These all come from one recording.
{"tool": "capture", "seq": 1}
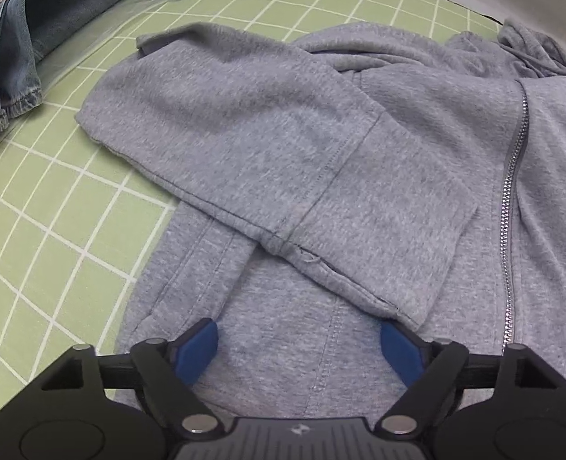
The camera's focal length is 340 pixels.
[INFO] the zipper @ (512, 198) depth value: 162 mm
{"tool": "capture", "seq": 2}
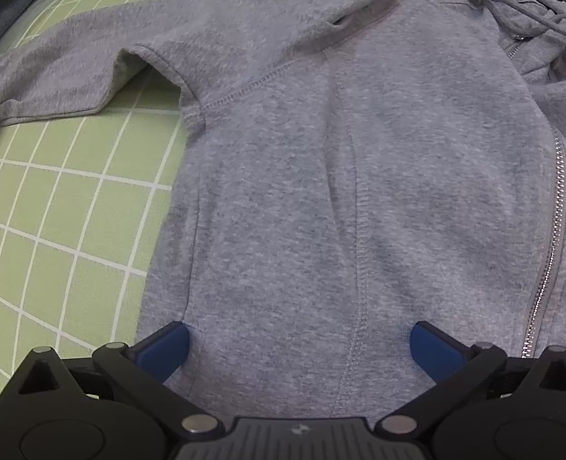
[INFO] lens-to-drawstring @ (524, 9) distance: 201 mm
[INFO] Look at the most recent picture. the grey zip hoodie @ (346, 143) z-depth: 171 mm
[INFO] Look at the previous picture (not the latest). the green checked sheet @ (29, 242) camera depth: 180 mm
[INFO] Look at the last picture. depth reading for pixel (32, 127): 199 mm
